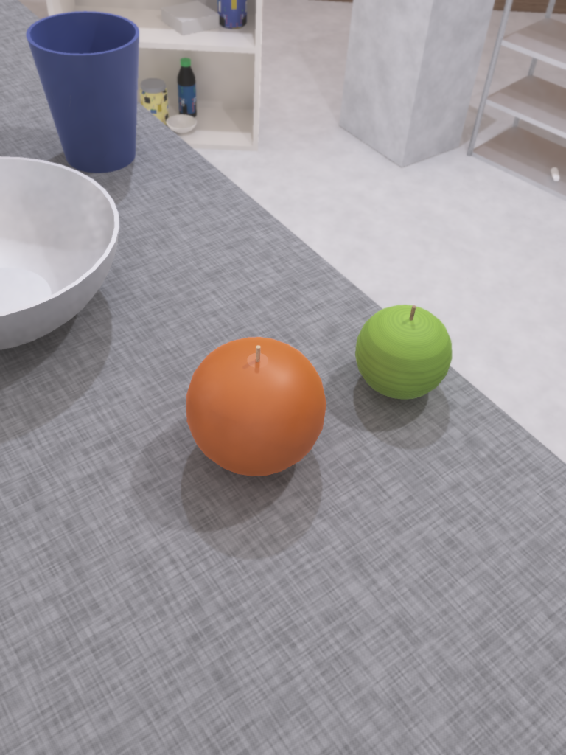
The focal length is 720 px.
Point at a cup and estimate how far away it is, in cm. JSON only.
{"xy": [90, 85], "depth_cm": 58.5}
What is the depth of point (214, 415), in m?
0.387
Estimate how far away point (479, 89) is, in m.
2.410
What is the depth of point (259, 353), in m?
0.388
